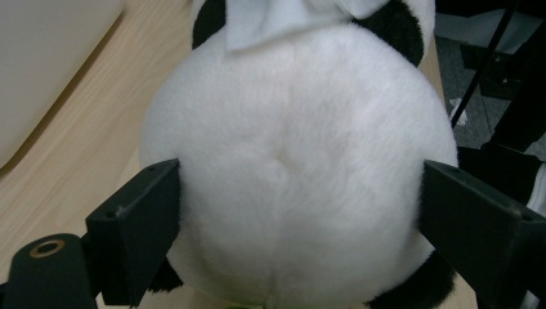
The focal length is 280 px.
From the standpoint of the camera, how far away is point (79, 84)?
0.800ft

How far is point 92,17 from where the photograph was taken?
0.802ft

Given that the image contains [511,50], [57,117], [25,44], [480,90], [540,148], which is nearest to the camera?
[25,44]

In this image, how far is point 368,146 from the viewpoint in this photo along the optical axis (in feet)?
0.26

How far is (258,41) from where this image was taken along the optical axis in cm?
9.3

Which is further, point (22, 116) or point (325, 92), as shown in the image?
point (22, 116)

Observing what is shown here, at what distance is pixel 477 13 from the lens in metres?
1.12

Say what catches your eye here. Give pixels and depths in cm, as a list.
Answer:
- panda [296, 169]: 7.9 cm

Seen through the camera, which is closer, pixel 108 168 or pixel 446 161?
pixel 446 161

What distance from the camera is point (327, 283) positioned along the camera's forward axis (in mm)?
83

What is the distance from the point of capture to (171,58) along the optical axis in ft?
0.86

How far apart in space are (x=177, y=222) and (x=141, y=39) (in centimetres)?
25.6

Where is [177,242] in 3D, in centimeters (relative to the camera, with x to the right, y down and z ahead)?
(-3.2, 3.0, 9.5)

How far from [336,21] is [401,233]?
0.243 ft

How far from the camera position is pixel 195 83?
0.09m

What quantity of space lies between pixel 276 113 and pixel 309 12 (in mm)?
42

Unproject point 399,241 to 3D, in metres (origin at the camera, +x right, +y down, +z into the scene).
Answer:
(0.040, 0.027, 0.086)

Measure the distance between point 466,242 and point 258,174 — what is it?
56 millimetres
